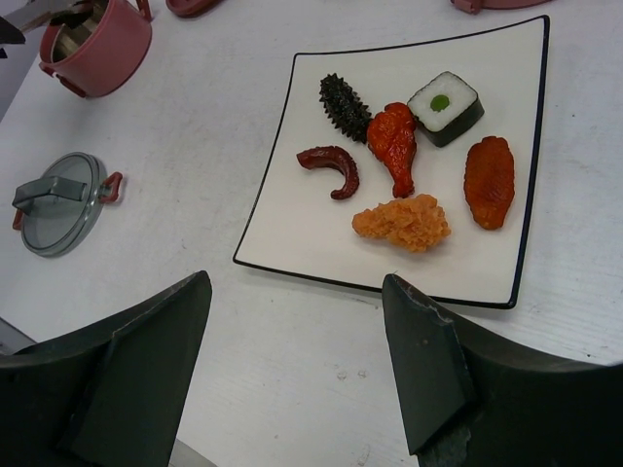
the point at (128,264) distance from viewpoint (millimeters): 416
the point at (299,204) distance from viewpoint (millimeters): 330
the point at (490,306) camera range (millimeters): 233
